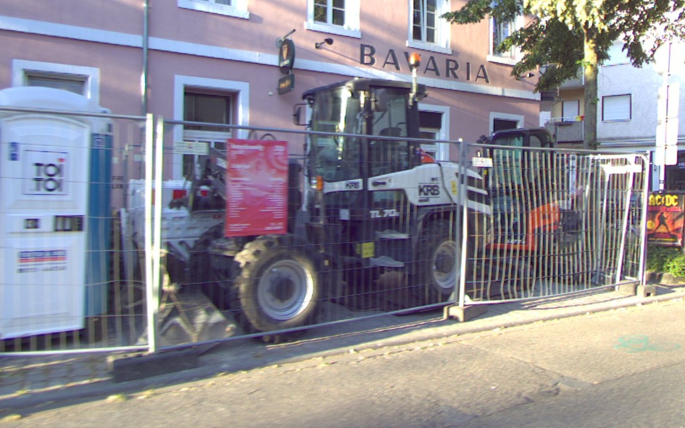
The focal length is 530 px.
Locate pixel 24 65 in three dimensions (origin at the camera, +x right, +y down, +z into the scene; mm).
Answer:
(-5953, -2690, 9952)

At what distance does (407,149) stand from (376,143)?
1024 mm

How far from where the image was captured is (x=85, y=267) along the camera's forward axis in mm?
5192

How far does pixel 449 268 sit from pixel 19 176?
4.53 m

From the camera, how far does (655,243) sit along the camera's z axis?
9.16 metres

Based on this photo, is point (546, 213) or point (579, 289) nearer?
point (579, 289)

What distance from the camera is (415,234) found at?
6.22 meters

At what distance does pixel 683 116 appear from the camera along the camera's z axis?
26.6 meters

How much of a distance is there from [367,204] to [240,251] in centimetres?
166

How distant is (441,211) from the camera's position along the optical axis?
690 cm

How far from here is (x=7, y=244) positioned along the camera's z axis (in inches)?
187

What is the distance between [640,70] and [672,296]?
24.7 m

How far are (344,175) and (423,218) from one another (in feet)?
3.59

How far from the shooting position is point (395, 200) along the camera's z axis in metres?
6.19

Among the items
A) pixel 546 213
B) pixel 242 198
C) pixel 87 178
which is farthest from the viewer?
pixel 546 213

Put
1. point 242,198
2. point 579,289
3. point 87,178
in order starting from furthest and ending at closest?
point 579,289 → point 87,178 → point 242,198

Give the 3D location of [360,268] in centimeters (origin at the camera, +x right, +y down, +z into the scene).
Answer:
(26, 75, 763)

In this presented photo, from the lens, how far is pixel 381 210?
6.14m

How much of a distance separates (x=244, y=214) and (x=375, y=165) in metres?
1.66

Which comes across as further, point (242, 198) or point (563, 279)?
point (563, 279)

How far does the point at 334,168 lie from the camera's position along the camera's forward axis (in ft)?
20.6

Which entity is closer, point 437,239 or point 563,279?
point 437,239

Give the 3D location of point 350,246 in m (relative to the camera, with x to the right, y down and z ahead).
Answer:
(0.10, 0.39, 6.83)
